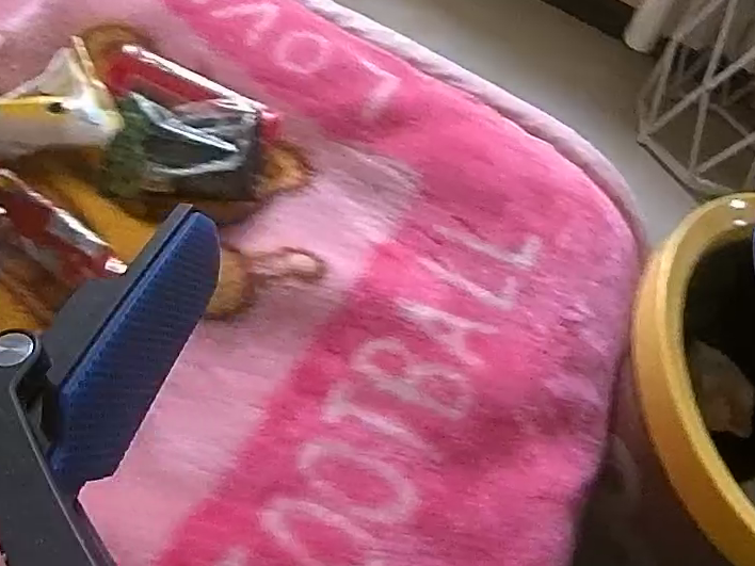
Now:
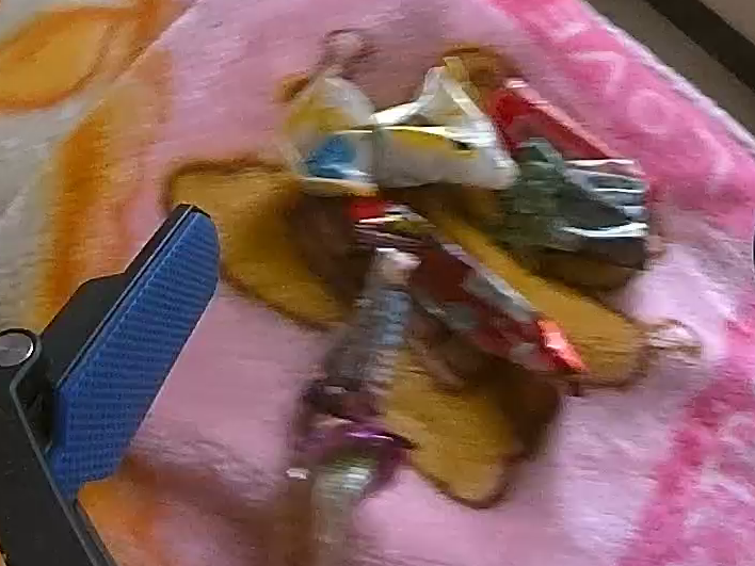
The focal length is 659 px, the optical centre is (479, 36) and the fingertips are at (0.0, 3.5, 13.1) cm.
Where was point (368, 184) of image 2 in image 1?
out of view
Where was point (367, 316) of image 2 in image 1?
out of view
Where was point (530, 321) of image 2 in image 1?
[98, 254]
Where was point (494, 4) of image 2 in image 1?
out of view
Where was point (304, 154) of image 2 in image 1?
out of view
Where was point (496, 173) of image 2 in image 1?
[93, 129]
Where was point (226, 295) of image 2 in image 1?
out of view
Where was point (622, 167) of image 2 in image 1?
[229, 106]
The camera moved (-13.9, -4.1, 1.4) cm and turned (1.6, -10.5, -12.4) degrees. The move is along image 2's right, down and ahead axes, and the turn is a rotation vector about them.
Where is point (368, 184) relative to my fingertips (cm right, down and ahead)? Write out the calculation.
Match in image 1: out of view, so can't triangulate
Estimated depth ≈ 23.7 cm
Right of the camera ≈ -4.1 cm
Down from the camera ≈ 5.5 cm
From the fingertips = (right, down, depth) - fingertips = (-4.1, 5.5, 23.7) - (0.0, 3.5, 13.1) = (-4.1, 2.0, 10.6) cm
Is that point where the fingertips would close? no
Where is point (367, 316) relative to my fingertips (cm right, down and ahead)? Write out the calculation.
Match in image 1: out of view, so can't triangulate
Estimated depth ≈ 19.6 cm
Right of the camera ≈ -3.6 cm
Down from the camera ≈ 9.0 cm
From the fingertips = (right, down, depth) - fingertips = (-3.6, 9.0, 19.6) - (0.0, 3.5, 13.1) = (-3.6, 5.5, 6.5) cm
Is that point where the fingertips would close? no
